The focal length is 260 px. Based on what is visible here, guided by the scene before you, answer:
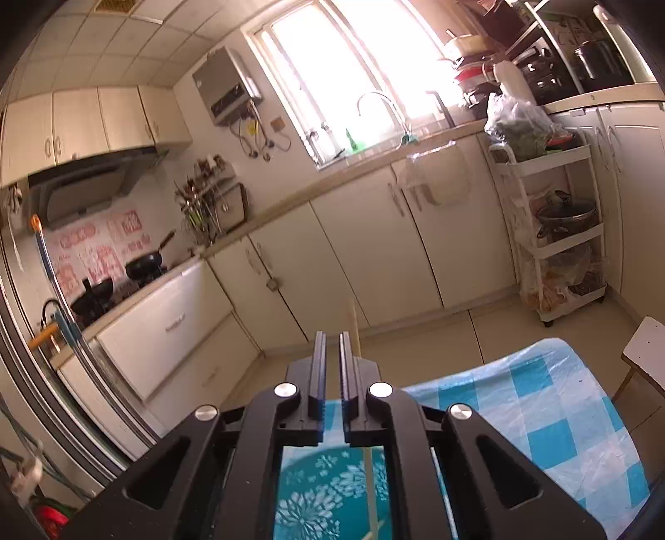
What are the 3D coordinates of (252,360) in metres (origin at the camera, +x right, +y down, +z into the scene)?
(-0.493, 0.505, 1.457)

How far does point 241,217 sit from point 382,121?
110.3cm

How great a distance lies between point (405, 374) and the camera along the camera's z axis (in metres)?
0.95

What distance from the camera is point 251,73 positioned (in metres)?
1.27

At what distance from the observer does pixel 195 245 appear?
1756 mm

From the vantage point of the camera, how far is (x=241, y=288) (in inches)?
52.83

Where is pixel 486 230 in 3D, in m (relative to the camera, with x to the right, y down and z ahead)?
(0.612, -0.188, 0.876)

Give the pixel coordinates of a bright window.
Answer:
(346, 70)

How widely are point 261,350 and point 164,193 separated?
147.9 centimetres

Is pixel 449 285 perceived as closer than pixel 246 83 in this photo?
Yes

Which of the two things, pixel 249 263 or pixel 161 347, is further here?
pixel 249 263

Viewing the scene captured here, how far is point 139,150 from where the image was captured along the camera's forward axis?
1.06 m

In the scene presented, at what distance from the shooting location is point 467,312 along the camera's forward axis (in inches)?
41.80

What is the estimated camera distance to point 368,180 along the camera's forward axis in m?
0.94

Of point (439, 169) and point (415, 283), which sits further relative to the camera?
point (415, 283)

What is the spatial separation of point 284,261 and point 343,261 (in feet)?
0.94

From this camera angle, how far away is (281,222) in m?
1.12

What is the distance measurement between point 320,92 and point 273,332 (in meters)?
1.54
